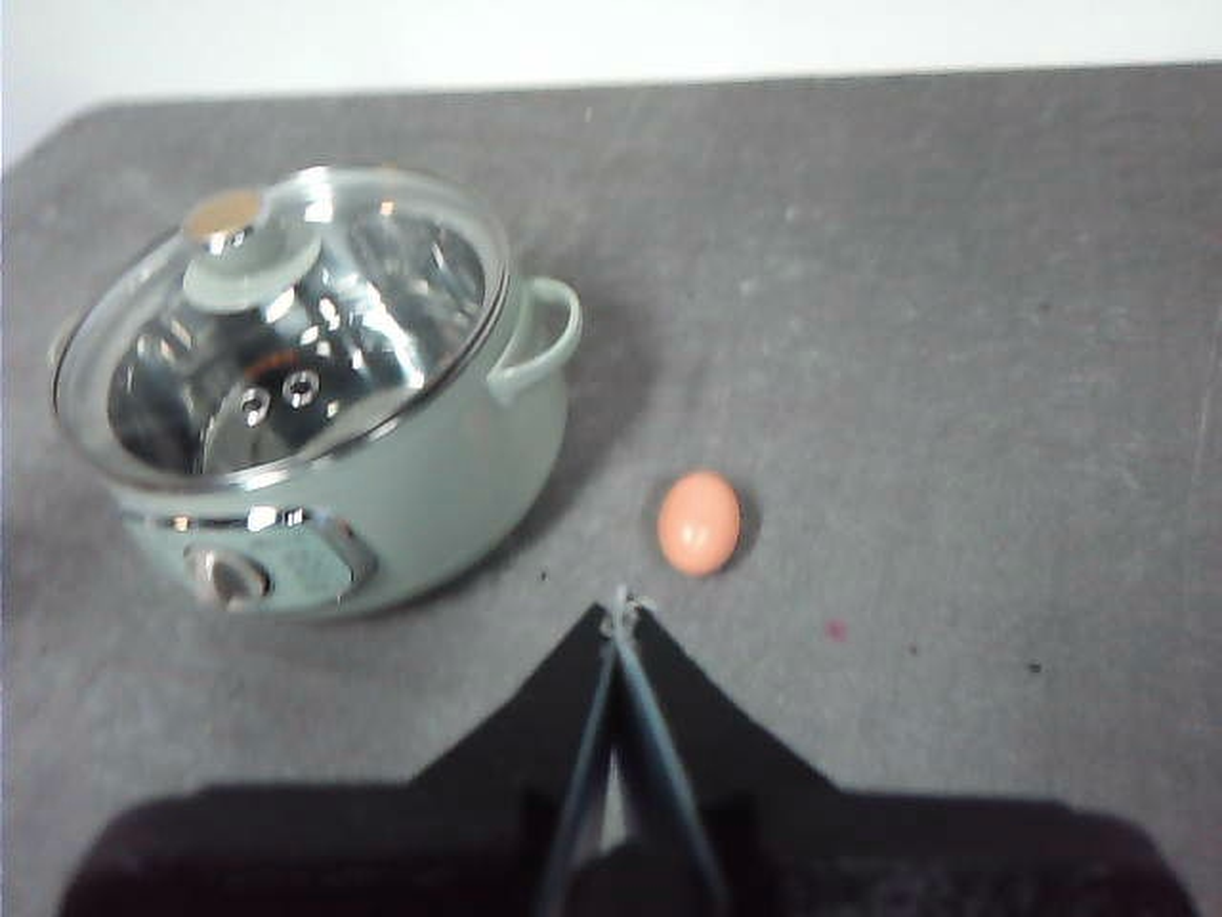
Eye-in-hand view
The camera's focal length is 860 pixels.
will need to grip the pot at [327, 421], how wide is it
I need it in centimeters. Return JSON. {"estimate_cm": 23.3}
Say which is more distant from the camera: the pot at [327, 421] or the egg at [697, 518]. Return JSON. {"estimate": "pot"}
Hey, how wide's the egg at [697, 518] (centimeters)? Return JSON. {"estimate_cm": 4.3}
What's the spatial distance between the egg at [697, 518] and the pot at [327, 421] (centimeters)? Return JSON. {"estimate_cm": 24.3}
